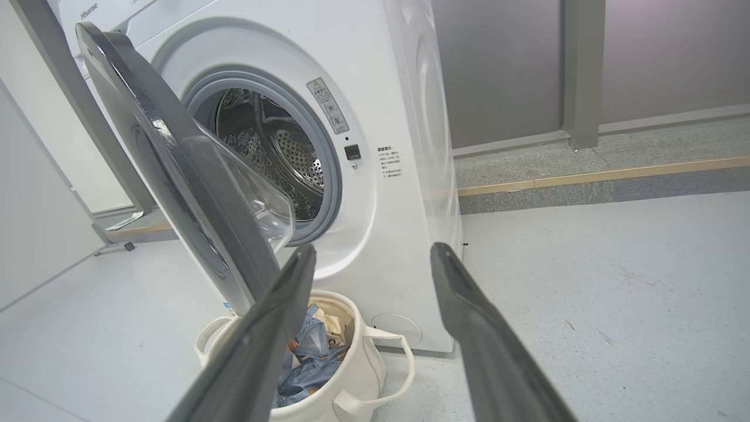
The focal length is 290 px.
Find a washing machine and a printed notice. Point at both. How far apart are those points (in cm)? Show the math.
Washing machine: pixel (306, 78), depth ≈ 42.1 cm
Printed notice: pixel (324, 97), depth ≈ 42.7 cm
Offset in the image plane ≈ 3.7 cm
Depth offset = 42.7 - 42.1 = 0.6 cm
Distance = √(offset in the image plane² + depth offset²) = √(3.7² + 0.6²) = 3.7 cm
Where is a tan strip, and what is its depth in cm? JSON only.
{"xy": [519, 185], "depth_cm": 101.7}
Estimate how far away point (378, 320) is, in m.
0.611
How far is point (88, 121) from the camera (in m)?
1.669
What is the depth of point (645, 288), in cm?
63.9
